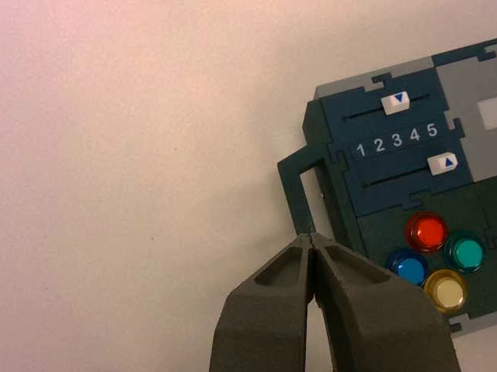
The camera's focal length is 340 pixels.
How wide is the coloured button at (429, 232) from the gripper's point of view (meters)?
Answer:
0.032 meters, roughly.
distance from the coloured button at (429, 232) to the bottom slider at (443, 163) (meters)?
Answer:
They're about 0.053 meters apart.
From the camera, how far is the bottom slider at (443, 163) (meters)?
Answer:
Approximately 0.251 meters.
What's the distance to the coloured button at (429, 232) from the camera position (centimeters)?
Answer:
It's roughly 25.2 centimeters from the lens.
